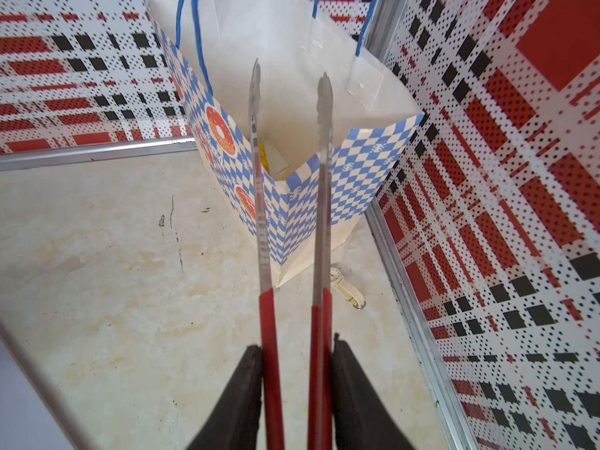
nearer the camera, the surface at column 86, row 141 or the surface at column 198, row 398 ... The surface at column 198, row 398.
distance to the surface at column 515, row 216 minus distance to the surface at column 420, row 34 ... -0.089 metres.
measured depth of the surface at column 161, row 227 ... 0.440 metres.
